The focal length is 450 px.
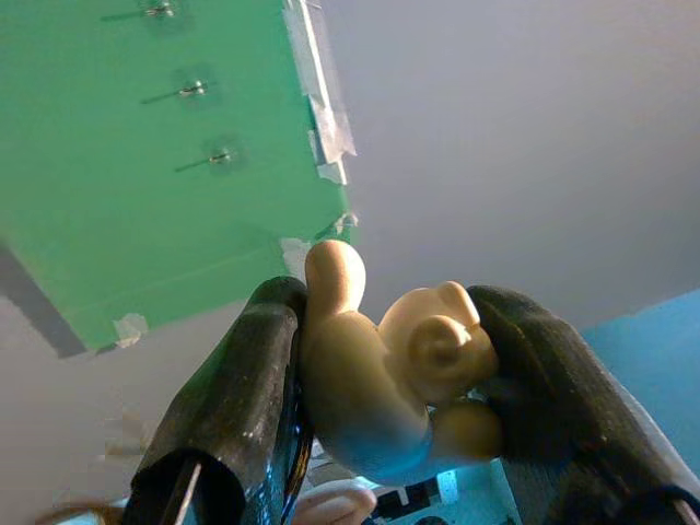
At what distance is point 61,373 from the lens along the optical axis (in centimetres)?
71.1

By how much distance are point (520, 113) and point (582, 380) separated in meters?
0.714

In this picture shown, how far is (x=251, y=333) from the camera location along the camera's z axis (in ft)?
0.223

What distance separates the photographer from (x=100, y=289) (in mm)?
638

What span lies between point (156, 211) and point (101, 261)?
0.111m

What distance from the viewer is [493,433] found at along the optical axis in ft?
0.255

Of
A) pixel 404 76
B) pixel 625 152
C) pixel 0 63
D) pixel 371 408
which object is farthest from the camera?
pixel 625 152

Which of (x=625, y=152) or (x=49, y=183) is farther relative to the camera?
(x=625, y=152)

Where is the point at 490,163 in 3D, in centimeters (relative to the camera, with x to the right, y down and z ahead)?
(22.5, -16.5, 72.4)

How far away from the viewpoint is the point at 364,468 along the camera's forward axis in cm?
7.6

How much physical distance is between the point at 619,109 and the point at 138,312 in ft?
2.774

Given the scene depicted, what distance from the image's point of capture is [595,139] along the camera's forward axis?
75.8 centimetres

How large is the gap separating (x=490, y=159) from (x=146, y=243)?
0.541 m

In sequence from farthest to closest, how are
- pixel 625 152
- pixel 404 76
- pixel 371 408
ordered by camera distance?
1. pixel 625 152
2. pixel 404 76
3. pixel 371 408

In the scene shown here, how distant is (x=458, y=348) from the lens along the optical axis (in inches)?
2.90

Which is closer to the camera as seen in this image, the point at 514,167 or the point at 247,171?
the point at 247,171

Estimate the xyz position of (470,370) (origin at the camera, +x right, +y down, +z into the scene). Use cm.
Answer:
(2.0, 1.8, 7.4)

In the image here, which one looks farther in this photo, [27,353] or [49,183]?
[27,353]

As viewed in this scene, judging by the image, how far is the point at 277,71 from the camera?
54.4 cm

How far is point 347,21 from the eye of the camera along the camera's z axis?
546 millimetres

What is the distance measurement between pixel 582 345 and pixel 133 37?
0.563m

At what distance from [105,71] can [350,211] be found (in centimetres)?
36.3

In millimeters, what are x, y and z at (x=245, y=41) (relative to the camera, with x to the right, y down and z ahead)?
(-126, -262, 516)
